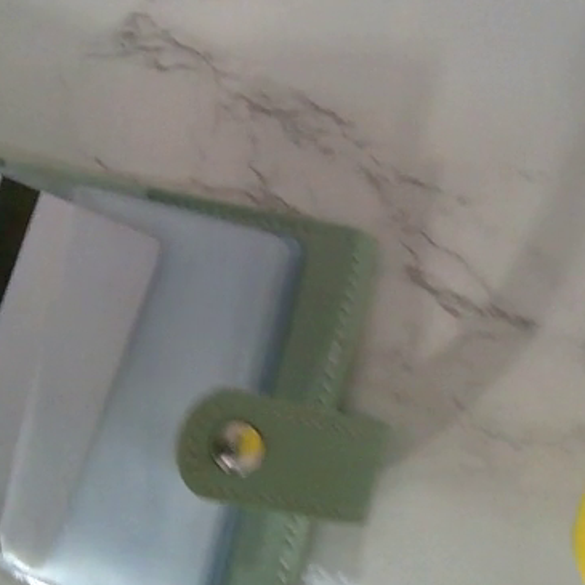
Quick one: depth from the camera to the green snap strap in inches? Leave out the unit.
4.8
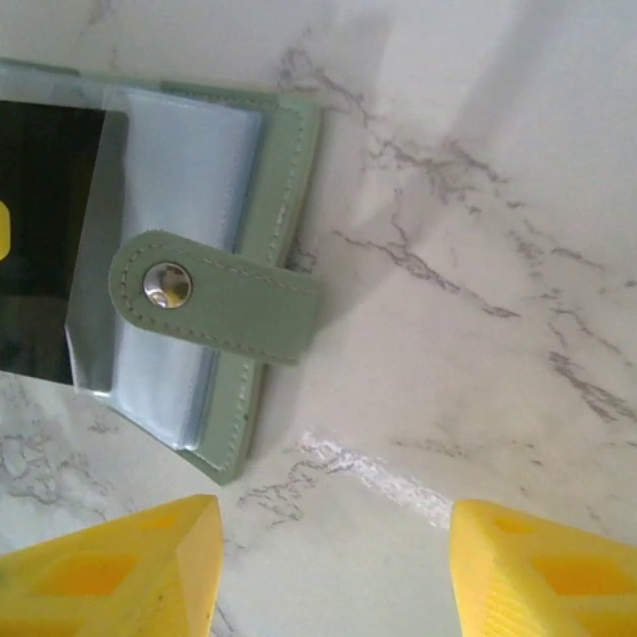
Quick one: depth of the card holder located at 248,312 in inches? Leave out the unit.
4.7
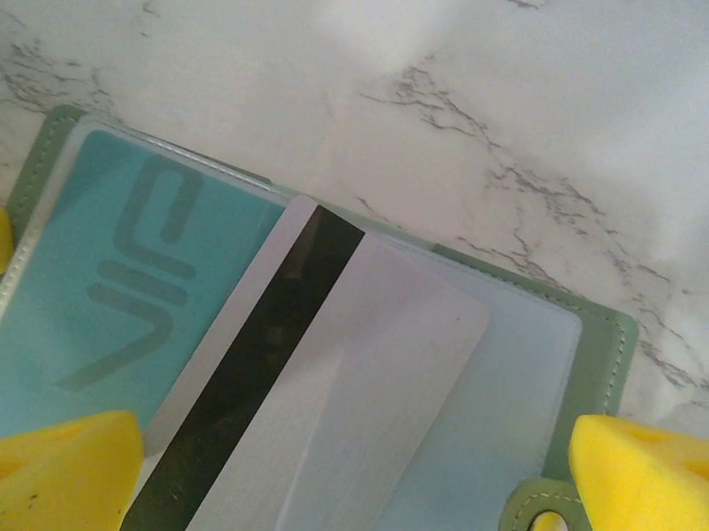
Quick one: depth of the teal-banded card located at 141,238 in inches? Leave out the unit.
3.9
